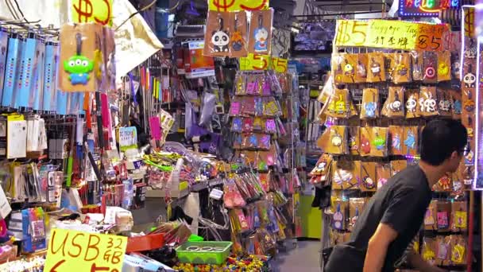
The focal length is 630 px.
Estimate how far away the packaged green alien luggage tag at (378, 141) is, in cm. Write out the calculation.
Endpoints: (379, 127), (378, 156)
Real size: about 26.7 cm
Size in pixels = sqrt((379 - 378)^2 + (156 - 127)^2) = 29 px
Distance = focal length * real size / size in pixels = 630 * 26.7 / 29 = 580.0 cm
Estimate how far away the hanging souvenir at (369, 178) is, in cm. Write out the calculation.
Endpoints: (368, 162), (368, 191)
Real size: about 26.8 cm
Size in pixels = 191 - 162 = 29 px
Distance = focal length * real size / size in pixels = 630 * 26.8 / 29 = 582.2 cm
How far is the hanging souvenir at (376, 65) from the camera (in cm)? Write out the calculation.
Endpoints: (376, 52), (376, 82)
Real size: about 27.1 cm
Size in pixels = 82 - 52 = 30 px
Distance = focal length * real size / size in pixels = 630 * 27.1 / 30 = 569.1 cm
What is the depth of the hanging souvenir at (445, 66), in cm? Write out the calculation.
Endpoints: (444, 51), (444, 81)
Real size: about 26.6 cm
Size in pixels = 81 - 51 = 30 px
Distance = focal length * real size / size in pixels = 630 * 26.6 / 30 = 558.6 cm
